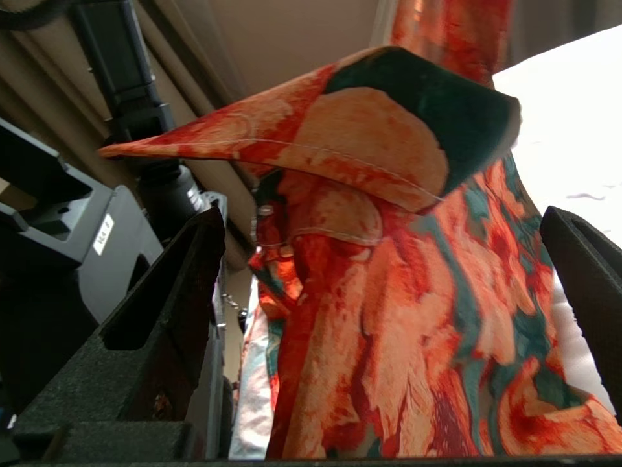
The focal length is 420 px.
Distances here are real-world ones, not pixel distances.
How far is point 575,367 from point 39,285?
1.349ft

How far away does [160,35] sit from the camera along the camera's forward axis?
123.0 cm

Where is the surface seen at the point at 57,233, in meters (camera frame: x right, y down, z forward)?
(-0.181, 0.000, 0.319)

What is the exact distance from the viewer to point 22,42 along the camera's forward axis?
3.895ft

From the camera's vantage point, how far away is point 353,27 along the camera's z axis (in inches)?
55.68

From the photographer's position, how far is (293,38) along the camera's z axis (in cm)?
137.6

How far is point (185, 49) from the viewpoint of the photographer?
4.197 feet

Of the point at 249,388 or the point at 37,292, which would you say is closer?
the point at 37,292

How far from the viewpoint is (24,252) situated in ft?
0.98

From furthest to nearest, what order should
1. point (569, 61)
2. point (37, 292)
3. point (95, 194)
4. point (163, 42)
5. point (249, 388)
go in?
point (163, 42), point (569, 61), point (249, 388), point (95, 194), point (37, 292)

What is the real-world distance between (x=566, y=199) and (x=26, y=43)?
135.3cm

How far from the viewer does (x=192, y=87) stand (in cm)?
132.7

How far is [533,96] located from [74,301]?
67.3 centimetres

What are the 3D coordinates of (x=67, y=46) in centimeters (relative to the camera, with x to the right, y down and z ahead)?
(-65.1, -50.3, 119.2)

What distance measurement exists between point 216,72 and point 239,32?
142mm

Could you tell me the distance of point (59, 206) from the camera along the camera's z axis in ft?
1.12

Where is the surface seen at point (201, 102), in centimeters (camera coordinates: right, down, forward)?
(-33.9, -41.2, 135.7)

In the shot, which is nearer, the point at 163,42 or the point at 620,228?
the point at 620,228

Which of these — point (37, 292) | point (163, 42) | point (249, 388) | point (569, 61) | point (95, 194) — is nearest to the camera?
point (37, 292)

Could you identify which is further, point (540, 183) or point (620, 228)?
point (540, 183)

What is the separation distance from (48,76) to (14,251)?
119.0cm

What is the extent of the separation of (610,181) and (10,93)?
1458 millimetres

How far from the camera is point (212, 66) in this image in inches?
52.59
